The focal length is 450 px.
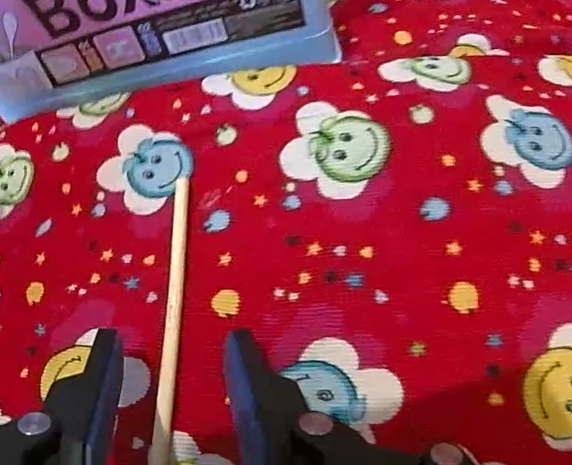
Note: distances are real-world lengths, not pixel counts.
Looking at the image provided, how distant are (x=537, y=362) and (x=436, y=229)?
5.2 centimetres

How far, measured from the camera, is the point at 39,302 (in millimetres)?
142

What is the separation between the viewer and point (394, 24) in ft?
0.696

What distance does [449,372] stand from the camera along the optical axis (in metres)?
0.111

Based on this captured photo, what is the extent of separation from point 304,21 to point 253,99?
0.044 metres

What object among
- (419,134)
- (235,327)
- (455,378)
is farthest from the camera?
(419,134)

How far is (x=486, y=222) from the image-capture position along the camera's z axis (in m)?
0.132

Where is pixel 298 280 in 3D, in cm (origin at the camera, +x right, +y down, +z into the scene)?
(0.4, 1.5, 13.6)

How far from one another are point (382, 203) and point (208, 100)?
0.083 m

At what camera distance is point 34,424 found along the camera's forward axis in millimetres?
68

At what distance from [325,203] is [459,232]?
0.046m

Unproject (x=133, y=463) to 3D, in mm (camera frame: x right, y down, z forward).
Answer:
(-40, 67, 109)

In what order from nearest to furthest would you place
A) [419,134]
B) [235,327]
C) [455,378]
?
1. [455,378]
2. [235,327]
3. [419,134]

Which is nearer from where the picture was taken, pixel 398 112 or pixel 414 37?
pixel 398 112

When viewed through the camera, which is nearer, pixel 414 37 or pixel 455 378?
pixel 455 378

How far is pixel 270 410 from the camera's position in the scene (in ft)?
0.286

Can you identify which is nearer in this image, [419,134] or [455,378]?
[455,378]

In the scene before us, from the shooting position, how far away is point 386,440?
0.344 ft

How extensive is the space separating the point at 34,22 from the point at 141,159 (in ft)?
0.258

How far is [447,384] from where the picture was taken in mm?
110

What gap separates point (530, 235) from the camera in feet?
0.416

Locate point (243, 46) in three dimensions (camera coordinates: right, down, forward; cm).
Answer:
(-1.5, -8.0, 18.0)

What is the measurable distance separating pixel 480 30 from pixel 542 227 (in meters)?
0.119
